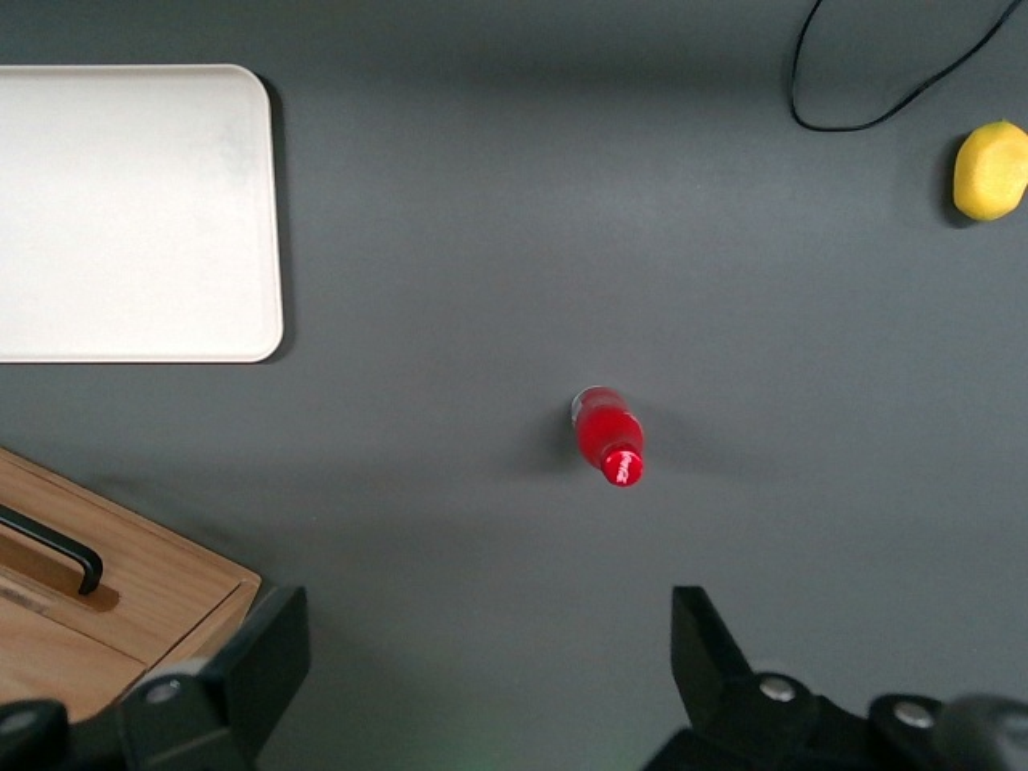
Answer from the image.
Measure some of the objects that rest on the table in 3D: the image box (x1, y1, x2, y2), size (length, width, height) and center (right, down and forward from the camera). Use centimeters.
1. red bottle: [572, 387, 644, 487]; [4.6, 4.2, 18.9]; [7.4, 3.3, 52.2] cm

